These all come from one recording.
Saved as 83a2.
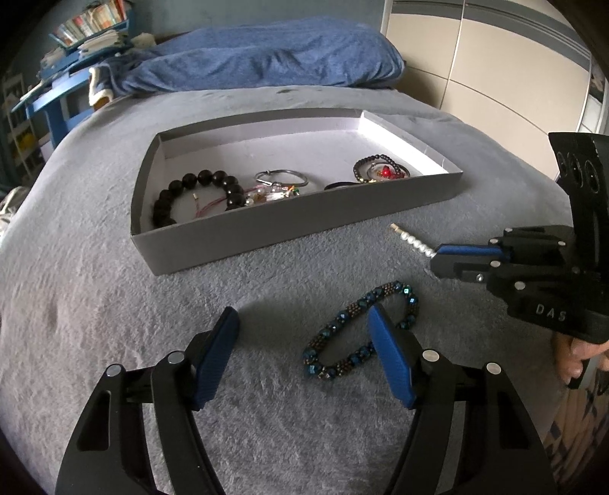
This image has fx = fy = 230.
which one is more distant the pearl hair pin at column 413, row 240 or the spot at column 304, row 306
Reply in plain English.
As for the pearl hair pin at column 413, row 240 and the spot at column 304, row 306, the farther away is the pearl hair pin at column 413, row 240.
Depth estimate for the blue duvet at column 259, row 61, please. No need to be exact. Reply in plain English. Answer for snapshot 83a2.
The distance from the camera to the blue duvet at column 259, row 61 is 27 inches.
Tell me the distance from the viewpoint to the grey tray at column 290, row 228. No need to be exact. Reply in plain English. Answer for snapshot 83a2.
The picture puts the grey tray at column 290, row 228 at a depth of 6 inches.
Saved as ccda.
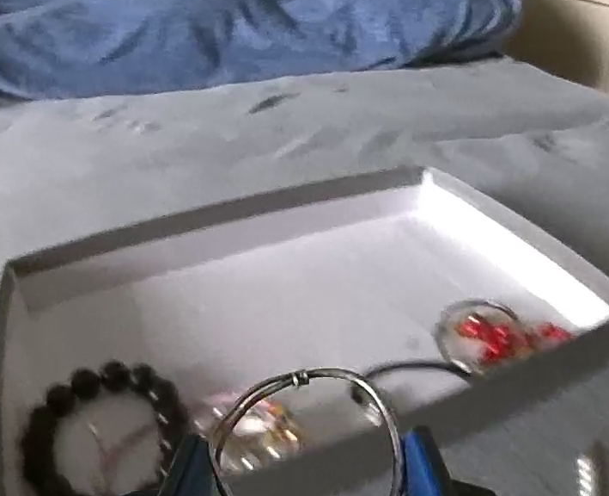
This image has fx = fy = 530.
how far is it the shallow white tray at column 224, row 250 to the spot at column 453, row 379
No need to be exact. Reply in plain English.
Measured in 3D, the distance from the shallow white tray at column 224, row 250 to the spot at column 453, row 379 is 7 inches.
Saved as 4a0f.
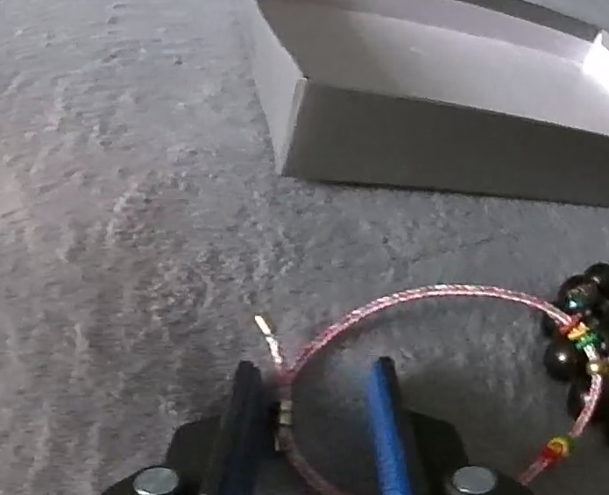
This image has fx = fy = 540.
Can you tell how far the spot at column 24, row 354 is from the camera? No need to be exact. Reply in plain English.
The camera's distance to the spot at column 24, row 354 comes out to 4 inches.
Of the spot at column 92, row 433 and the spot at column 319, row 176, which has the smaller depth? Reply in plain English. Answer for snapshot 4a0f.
Between the spot at column 92, row 433 and the spot at column 319, row 176, the one that comes first in depth is the spot at column 92, row 433.
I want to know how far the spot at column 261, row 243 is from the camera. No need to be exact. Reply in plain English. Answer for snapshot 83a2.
Measured from the camera, the spot at column 261, row 243 is 6 inches away.
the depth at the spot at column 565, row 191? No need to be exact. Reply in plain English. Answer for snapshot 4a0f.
Along the camera's viewing axis, the spot at column 565, row 191 is 8 inches out.
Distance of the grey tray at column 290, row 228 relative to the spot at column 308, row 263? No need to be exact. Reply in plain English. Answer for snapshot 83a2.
Going straight from the spot at column 308, row 263 to the grey tray at column 290, row 228 covers 1 inch.
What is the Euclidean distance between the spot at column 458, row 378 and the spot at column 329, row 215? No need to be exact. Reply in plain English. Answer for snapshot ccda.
Measured in 3D, the distance from the spot at column 458, row 378 to the spot at column 329, row 215 is 6 inches.
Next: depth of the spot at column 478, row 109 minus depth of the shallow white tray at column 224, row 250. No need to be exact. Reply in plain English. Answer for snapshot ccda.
Relative to the shallow white tray at column 224, row 250, the spot at column 478, row 109 is further back by 14 inches.
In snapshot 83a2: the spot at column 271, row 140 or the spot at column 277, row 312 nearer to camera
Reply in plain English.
Comparing the spot at column 271, row 140 with the spot at column 277, row 312, the nearer to the camera is the spot at column 277, row 312.
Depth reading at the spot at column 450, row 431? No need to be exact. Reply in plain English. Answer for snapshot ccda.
As far as I can tell, the spot at column 450, row 431 is 8 inches from the camera.
